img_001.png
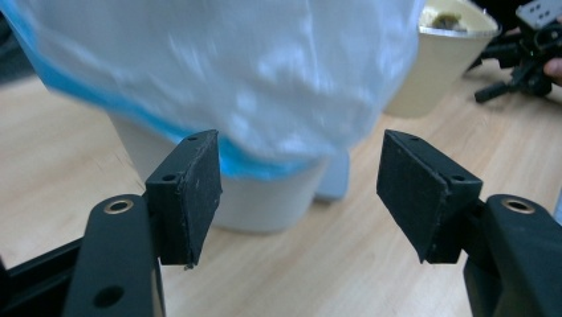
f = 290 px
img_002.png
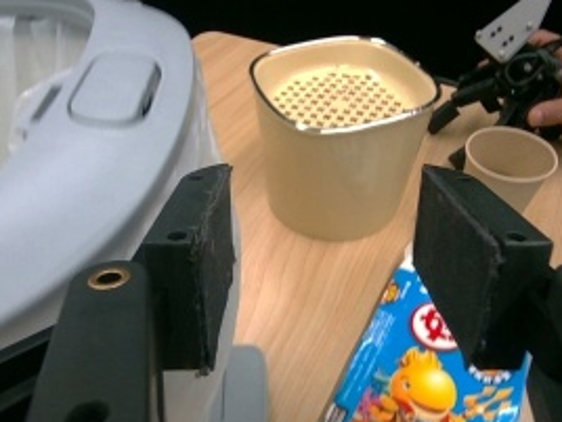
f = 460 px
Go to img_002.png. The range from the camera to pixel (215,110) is twenty-three inches.
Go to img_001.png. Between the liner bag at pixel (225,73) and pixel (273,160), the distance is two inches.
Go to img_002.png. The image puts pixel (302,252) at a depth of sixteen inches.
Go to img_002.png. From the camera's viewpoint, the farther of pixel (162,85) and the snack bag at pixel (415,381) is the snack bag at pixel (415,381).
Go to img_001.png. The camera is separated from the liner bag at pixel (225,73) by five inches.
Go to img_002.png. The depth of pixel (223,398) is eleven inches.
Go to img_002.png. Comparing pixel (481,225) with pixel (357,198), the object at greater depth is pixel (357,198).
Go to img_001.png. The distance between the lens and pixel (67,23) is five inches.
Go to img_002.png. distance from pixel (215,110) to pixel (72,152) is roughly nineteen inches
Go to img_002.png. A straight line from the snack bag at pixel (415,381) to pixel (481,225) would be ten inches long.
